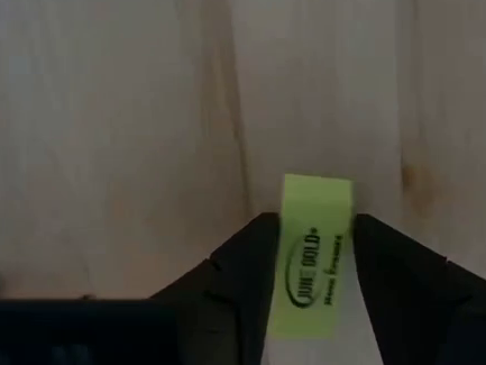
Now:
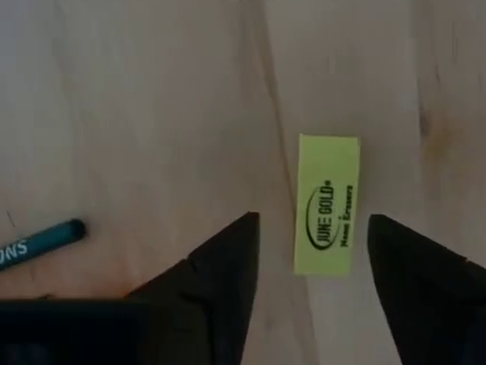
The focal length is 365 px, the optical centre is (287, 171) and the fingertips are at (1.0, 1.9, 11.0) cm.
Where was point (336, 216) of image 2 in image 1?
[321, 269]
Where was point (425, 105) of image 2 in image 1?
[408, 160]
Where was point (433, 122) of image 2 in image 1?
[416, 178]
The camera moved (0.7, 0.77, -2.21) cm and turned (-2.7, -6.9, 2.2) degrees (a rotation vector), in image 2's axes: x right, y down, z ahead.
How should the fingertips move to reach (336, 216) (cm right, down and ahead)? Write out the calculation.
Match in image 1: (321, 269)
Lens distortion: small
Corrected for the turn = (321, 269) rotated by (2.7, 6.9, -2.2) degrees = (369, 250)
Disparity in y = 250 - 216 = 34 px
Pixels from centre = 250 - 171 = 79 px
Depth = (focal length * move down - pixels from centre * move ahead) / disparity = (365 * 0.77 - 79 * (-2.21)) / 34 = (281.05 - (-174.59)) / 34 = 455.64 / 34 = 13.4 cm
Right of the camera = (x - centre x) * depth / focal length = (336 - 287) * 13.4 / 365 = 1.8 cm
Down from the camera = (y - centre y) * depth / focal length = (216 - 171) * 13.4 / 365 = 1.7 cm
Offset = (right, down, depth) - fingertips = (1.8, 1.7, 13.4) - (1.0, 1.9, 11.0) = (0.8, -0.2, 2.4) cm
Would the fingertips close on that exact spot? no
